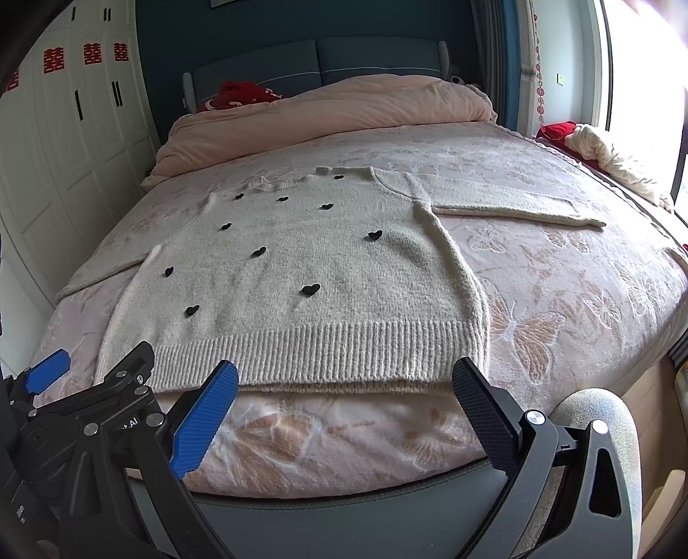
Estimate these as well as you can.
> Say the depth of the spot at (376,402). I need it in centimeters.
about 20.6 centimeters
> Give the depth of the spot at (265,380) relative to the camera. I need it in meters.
about 0.215 meters
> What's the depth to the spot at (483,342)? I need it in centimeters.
about 21.4 centimeters
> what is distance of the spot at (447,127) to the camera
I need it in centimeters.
about 100.3 centimeters
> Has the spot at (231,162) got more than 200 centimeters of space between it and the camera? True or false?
false
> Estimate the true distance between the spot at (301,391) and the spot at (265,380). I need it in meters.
about 0.033 meters
